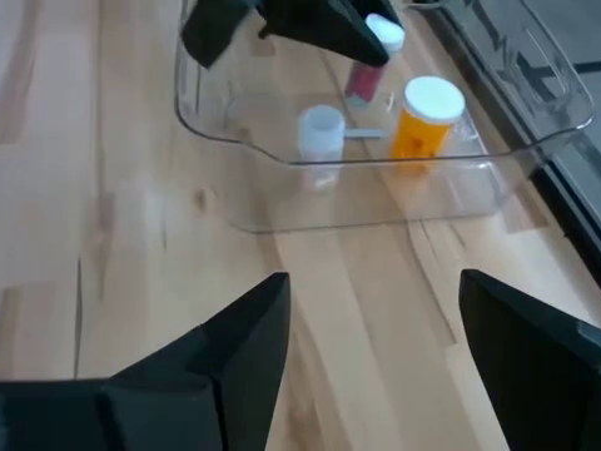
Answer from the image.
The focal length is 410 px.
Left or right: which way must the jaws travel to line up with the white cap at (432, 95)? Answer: Right
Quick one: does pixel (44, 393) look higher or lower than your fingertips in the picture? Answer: Lower
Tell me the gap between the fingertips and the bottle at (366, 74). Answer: 8 in
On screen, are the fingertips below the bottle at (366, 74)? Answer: Yes
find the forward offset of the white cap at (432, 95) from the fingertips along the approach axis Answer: 9 in
